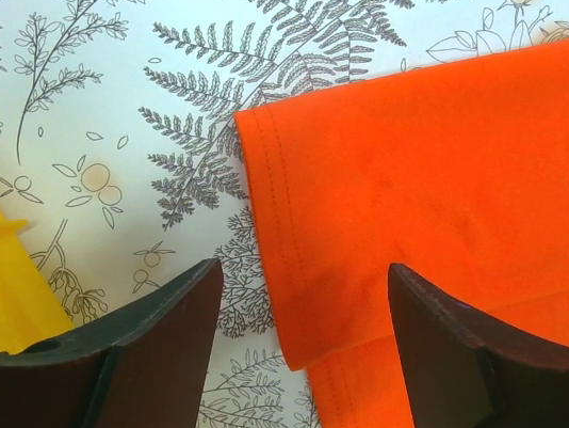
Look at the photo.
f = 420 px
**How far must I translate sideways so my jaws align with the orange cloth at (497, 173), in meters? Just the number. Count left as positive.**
-0.093

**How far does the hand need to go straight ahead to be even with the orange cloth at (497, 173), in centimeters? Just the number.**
6.5

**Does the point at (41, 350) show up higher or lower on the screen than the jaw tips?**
lower

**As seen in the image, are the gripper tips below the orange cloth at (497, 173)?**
yes

